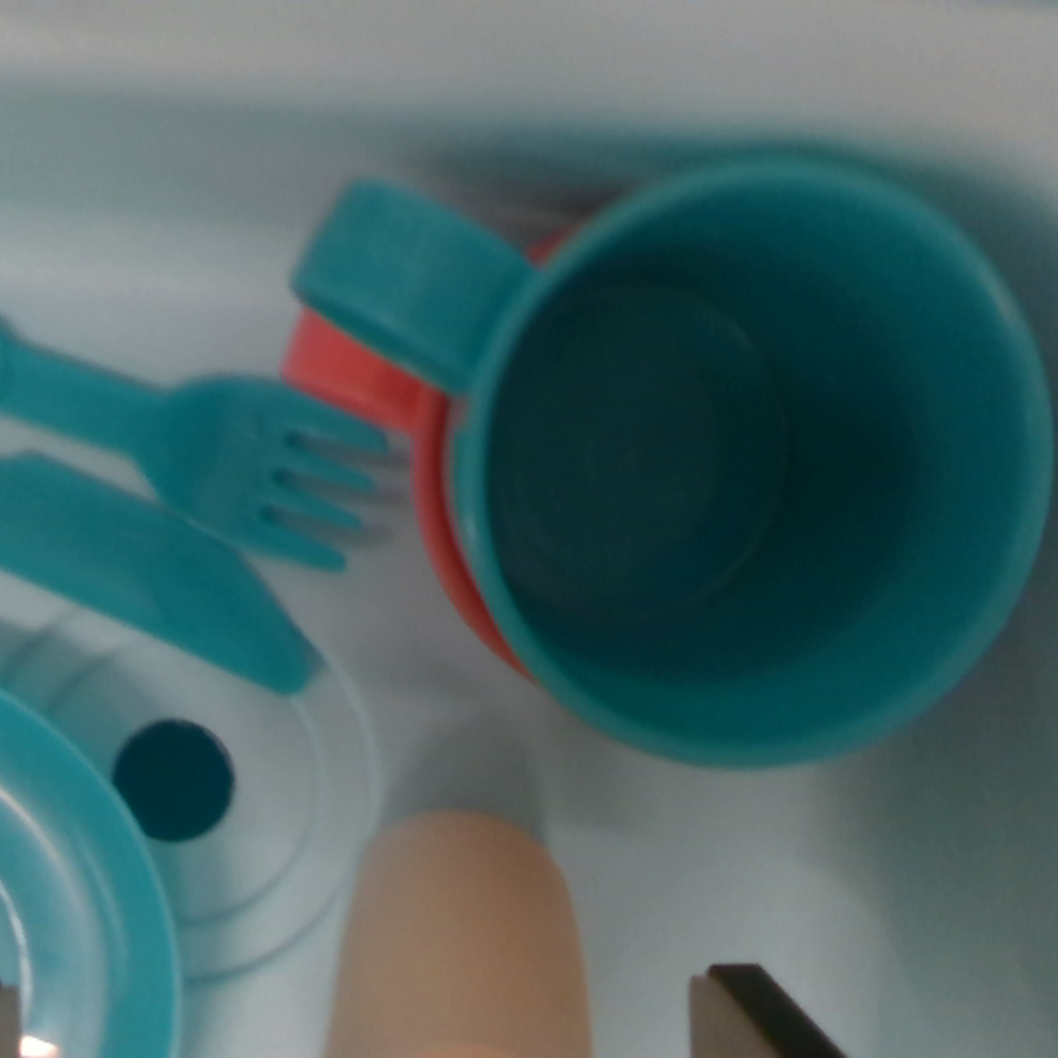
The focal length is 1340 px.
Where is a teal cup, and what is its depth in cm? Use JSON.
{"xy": [752, 450], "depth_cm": 16.9}
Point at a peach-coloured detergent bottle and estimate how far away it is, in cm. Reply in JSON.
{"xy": [463, 957], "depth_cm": 14.0}
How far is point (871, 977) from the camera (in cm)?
18.2
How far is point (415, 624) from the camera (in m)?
0.194
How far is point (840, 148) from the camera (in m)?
0.133
